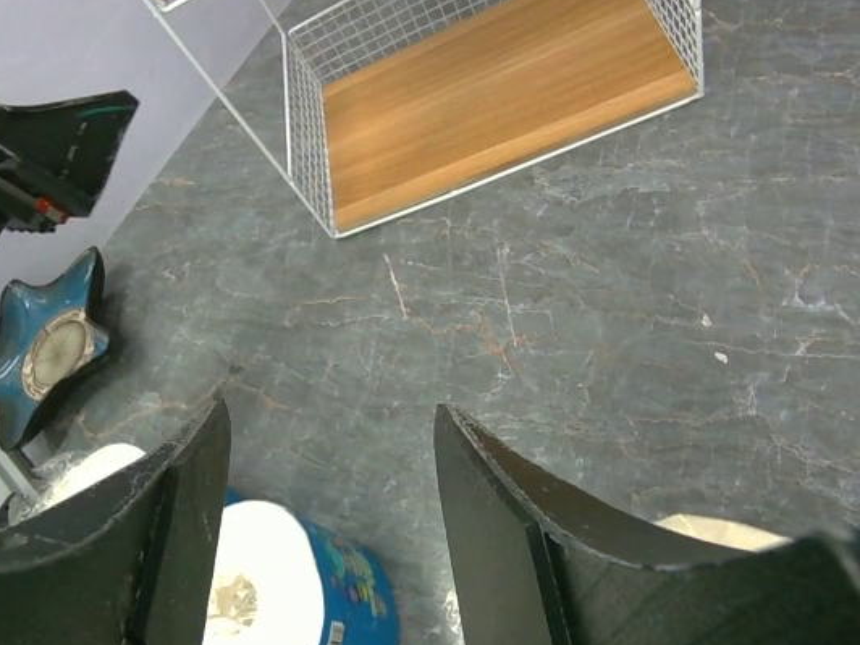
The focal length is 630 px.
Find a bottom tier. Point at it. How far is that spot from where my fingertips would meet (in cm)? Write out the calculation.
Where the fingertips would meet: pixel (331, 419), depth: about 14.9 cm
Bottom tier: pixel (566, 62), depth: about 51.0 cm
Forward = object depth - fingertip depth = 51.0 - 14.9 = 36.1 cm
Right of the fingertips: about 18.6 cm
Down from the fingertips: about -23.9 cm
Straight-line distance = sqrt(forward^2 + right^2 + down^2) = sqrt(36.1^2 + 18.6^2 + (-23.9)^2) = 47.1 cm
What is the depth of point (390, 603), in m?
0.39
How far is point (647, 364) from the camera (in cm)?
39.0
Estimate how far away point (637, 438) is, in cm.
37.3
